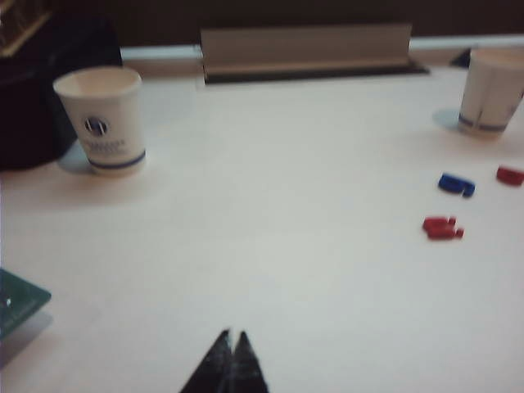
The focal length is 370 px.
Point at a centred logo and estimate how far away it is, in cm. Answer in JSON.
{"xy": [97, 126], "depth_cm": 33.0}
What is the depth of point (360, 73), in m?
0.619
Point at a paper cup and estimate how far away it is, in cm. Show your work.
Location: (113, 114)
Opposite edges: (96, 67), (102, 174)
Size in pixels = √((102 − 96)² + (174 − 67)²) = 107 px
Actual size ≈ 10.3 cm
Distance from the camera = focal length × actual size ÷ size in pixels = 370 × 10.3 ÷ 107 = 35.6 cm
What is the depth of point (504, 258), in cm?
28.9
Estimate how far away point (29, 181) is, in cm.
36.2
